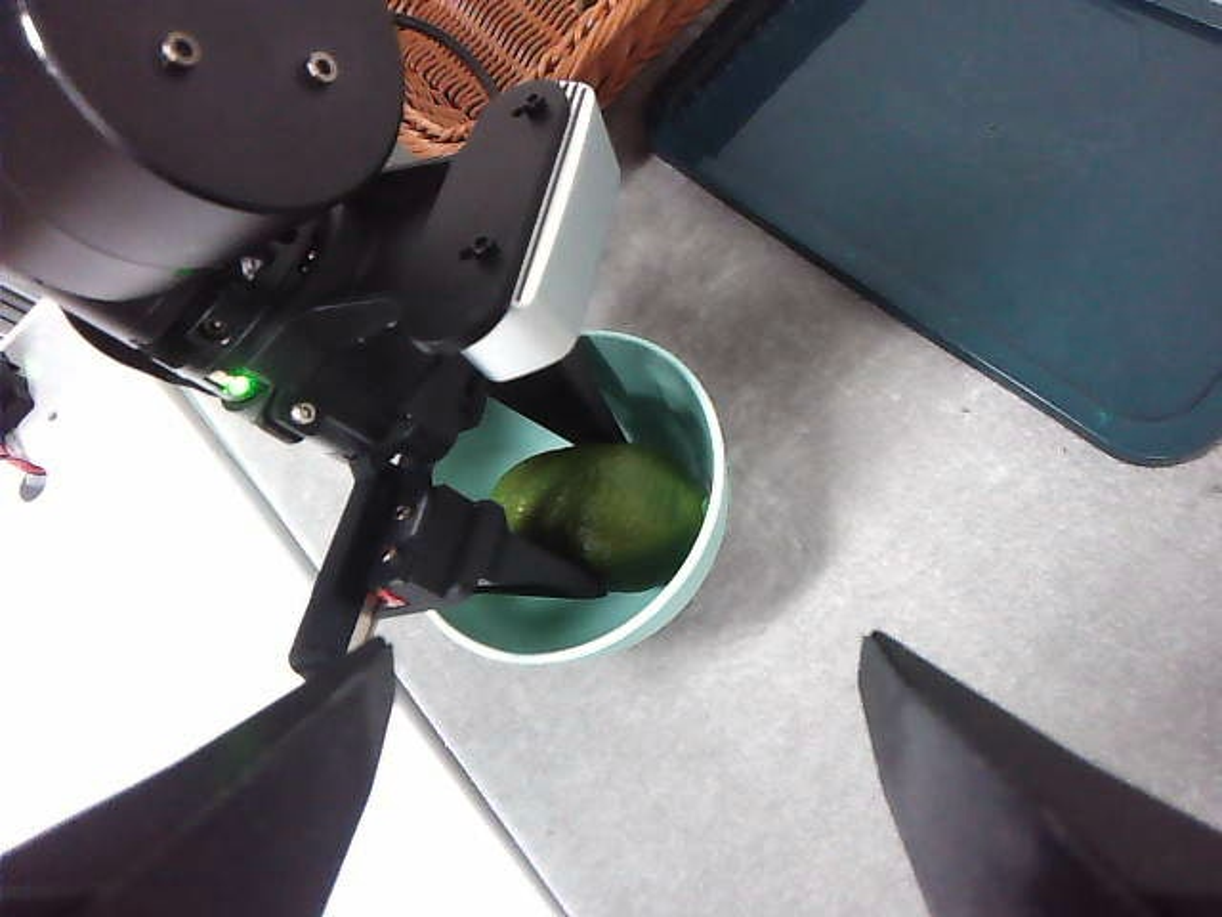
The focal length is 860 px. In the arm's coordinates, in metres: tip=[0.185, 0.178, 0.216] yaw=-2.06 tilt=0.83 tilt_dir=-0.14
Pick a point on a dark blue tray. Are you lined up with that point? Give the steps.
Dark blue tray: at (993, 191)
Spot straight below the gripper: (827, 752)
Error right in the picture: about 0.082 m
Error up in the picture: about 0.204 m
Picture right, in the arm's axes = (cos(yaw), sin(yaw)) = (cos(-2.06), sin(-2.06)) = (-0.470, -0.883)
Picture up, in the arm's axes = (-sin(yaw), cos(yaw)) = (0.883, -0.470)
Move = error right * picture right + error up * picture up = 0.082 * (-0.470, -0.883) + 0.204 * (0.883, -0.470) = (0.142, -0.168) m
Goal = tip + move = (0.185, 0.178) + (0.142, -0.168) = (0.327, 0.010) m
Length of the move = sqrt(0.142^2 + (-0.168)^2) = 0.220 m
Lined up (within 0.02 m)? 0.220 >= 0.02, so no
